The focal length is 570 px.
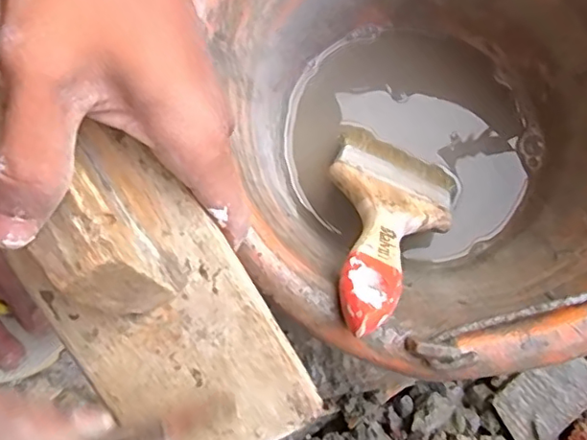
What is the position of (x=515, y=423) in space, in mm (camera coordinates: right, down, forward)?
(145, 132, 376)

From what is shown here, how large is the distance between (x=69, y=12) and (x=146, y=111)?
0.03 meters

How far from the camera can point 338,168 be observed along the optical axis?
1.057 ft

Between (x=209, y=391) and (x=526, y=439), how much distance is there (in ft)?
0.84

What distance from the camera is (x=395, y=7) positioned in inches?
14.18

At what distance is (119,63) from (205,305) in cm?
8.8

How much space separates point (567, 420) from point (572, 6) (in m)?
0.26

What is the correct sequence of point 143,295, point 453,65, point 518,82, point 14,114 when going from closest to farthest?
point 14,114 → point 143,295 → point 518,82 → point 453,65

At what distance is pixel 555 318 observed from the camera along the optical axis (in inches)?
9.28

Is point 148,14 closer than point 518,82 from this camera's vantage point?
Yes

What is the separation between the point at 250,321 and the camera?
8.12 inches

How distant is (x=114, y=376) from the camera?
8.59 inches

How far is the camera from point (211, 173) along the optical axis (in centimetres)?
18.8

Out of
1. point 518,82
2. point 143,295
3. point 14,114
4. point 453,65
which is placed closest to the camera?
point 14,114

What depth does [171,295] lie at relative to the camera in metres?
0.21

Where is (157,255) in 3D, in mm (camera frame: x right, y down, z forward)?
(-47, 12, 205)

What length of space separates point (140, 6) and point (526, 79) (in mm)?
276

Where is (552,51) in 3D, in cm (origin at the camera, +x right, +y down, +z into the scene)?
(15.4, -10.1, 32.7)

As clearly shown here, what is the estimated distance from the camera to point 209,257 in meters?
0.20

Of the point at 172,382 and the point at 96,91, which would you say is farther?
the point at 172,382

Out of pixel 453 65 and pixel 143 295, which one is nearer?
pixel 143 295

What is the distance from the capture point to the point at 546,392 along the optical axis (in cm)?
37.7
